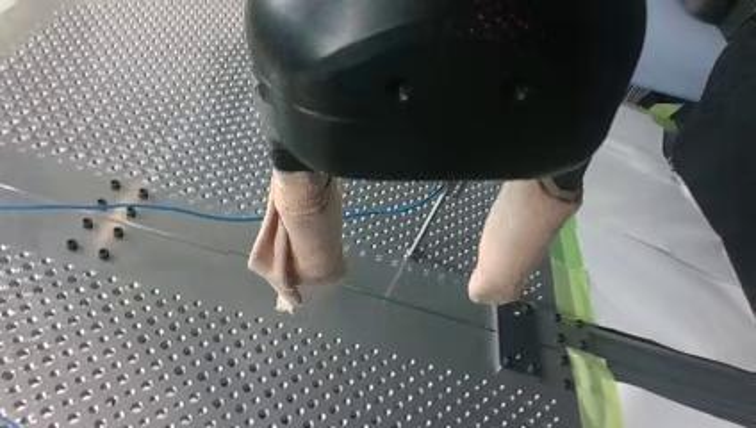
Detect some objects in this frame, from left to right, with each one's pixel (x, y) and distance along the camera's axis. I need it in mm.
- blue cable: [4, 207]; 512 mm
- green tape: [596, 387]; 603 mm

